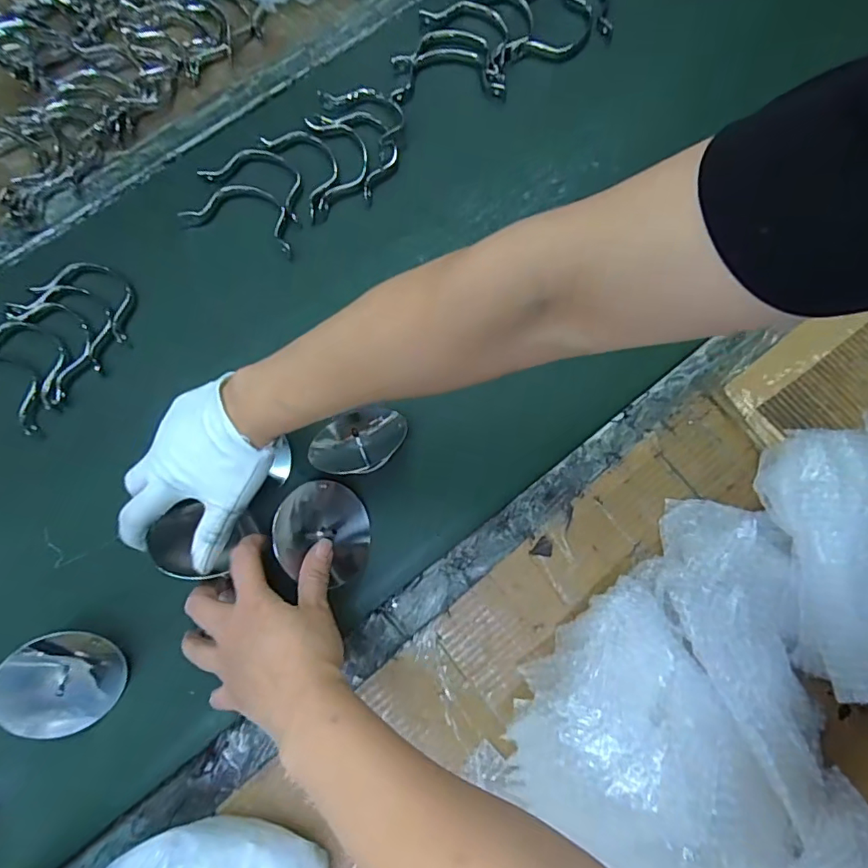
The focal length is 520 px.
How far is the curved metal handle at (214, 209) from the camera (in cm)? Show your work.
Edges: (178, 214), (291, 249)
True size ~ 11.9 cm
Size in pixels = sqrt((291 - 178)**2 + (249 - 214)**2) = 118 px
Distance = focal length * true size / size in pixels = 520 * 11.9 / 118 = 52.4 cm
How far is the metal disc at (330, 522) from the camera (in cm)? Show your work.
Edges: (333, 480), (333, 588)
True size ~ 8.8 cm
Size in pixels = 588 - 480 = 108 px
Distance = focal length * true size / size in pixels = 520 * 8.8 / 108 = 42.4 cm
